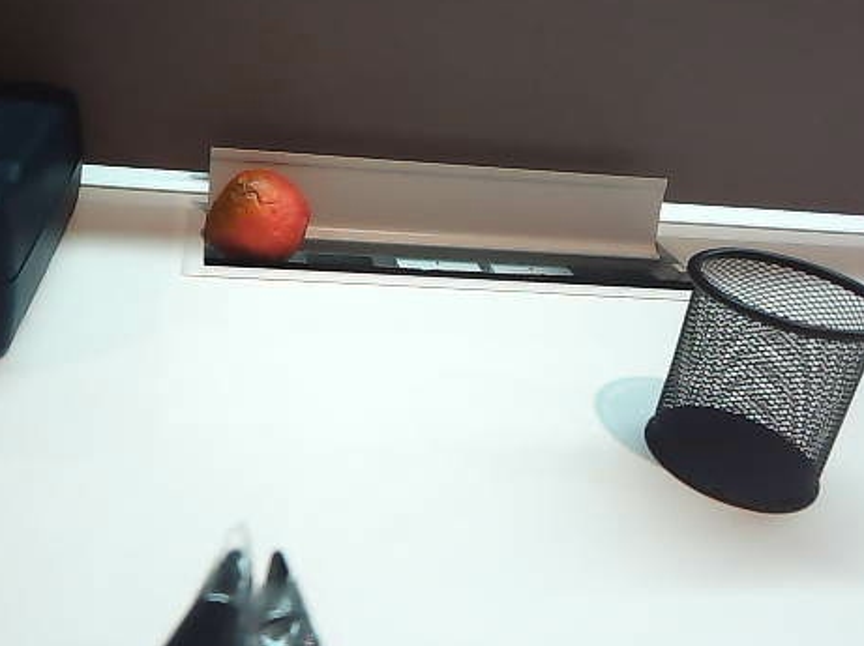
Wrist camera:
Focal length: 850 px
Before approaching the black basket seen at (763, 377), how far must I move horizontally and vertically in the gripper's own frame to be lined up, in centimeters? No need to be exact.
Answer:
right: 20 cm, down: 16 cm
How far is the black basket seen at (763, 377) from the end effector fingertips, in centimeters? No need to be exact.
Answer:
35 cm
